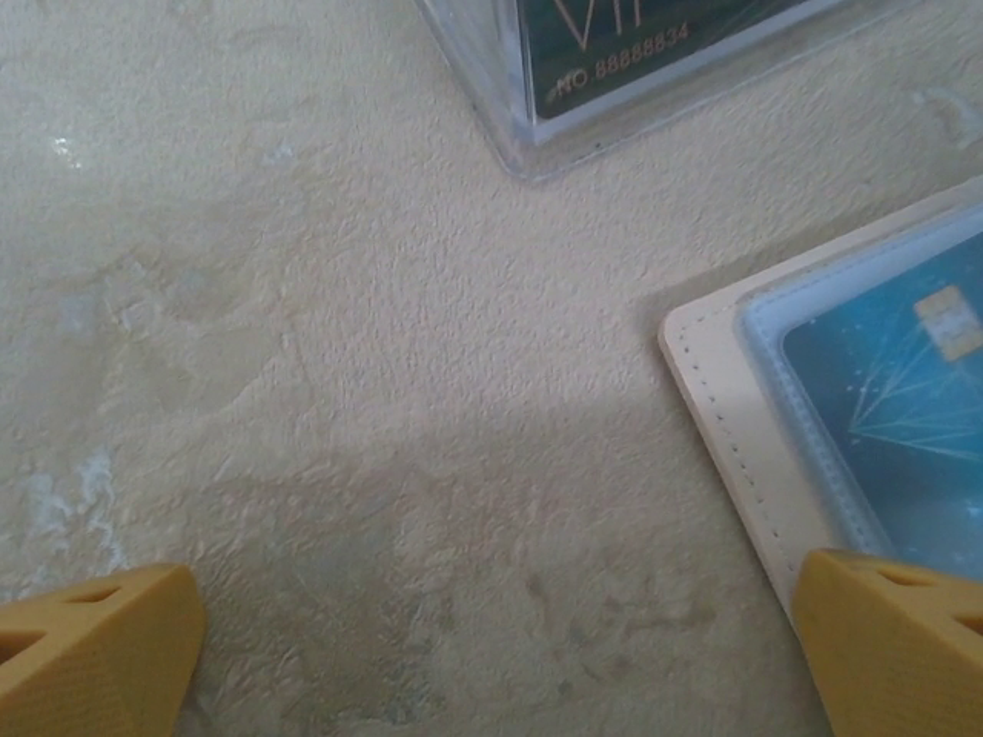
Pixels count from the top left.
Q: If the image were mirrored left-to-right, which side would the dark VIP card at x=589, y=46 be on relative to the blue card at x=885, y=364, left or right?
A: right
Q: If a scanner read the photo column by column starting from the left, which would it reach first: the blue card at x=885, y=364 or the dark VIP card at x=589, y=46?
A: the dark VIP card
